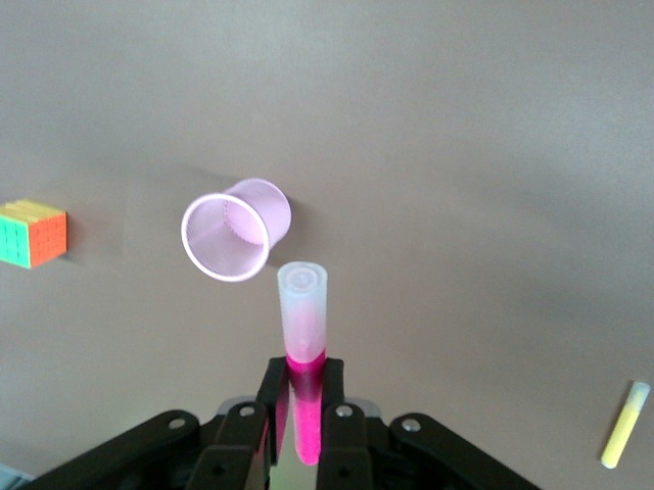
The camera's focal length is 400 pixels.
<question>Estimate depth: the colour cube at 33,233. No need to be exact.</question>
<answer>473 mm</answer>
<question>Which is nearest the camera out of the pink marker at 304,352 and the spot at pixel 29,351?</question>
<answer>the pink marker at 304,352</answer>
<question>I'd like the distance from the camera to the spot at pixel 377,302. No need to be exact.</question>
<answer>480 mm</answer>
<question>How far does the camera sit from the spot at pixel 16,243? No need to be exact.</question>
<answer>473 mm</answer>
<question>Give an estimate of the distance between the pink marker at 304,352 and the colour cube at 33,233. No need to be exact.</question>
<answer>488 mm</answer>
<question>Which has the larger depth value, the spot at pixel 221,452 or the spot at pixel 201,115?</question>
<answer>the spot at pixel 201,115</answer>
<question>How far into the scene is the spot at pixel 339,291, counting from the camera? No need to be exact.</question>
<answer>483 mm</answer>
<question>depth of the spot at pixel 423,369
No need to be exact.</question>
<answer>503 mm</answer>
